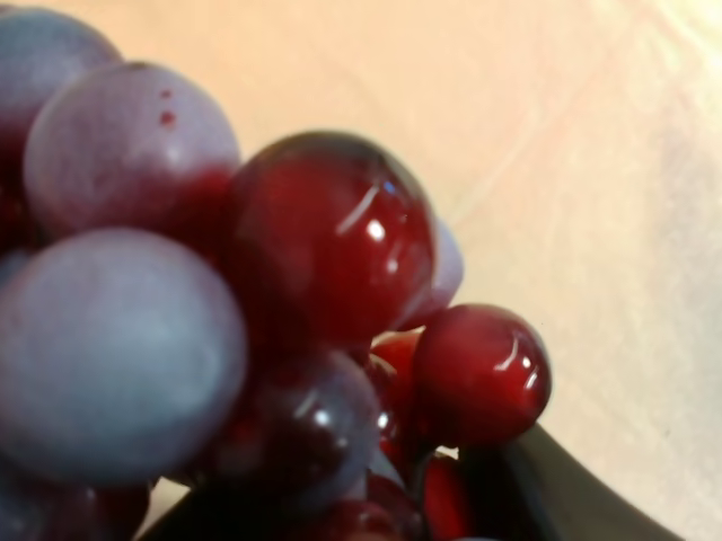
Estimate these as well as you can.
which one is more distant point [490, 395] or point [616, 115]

Point [616, 115]

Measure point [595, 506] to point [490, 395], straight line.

Roughly 0.7 in

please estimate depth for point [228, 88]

Roughly 9.2 in

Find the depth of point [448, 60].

Roughly 10.7 in

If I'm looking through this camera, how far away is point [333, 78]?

Roughly 9.9 in

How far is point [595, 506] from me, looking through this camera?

Roughly 3.1 in

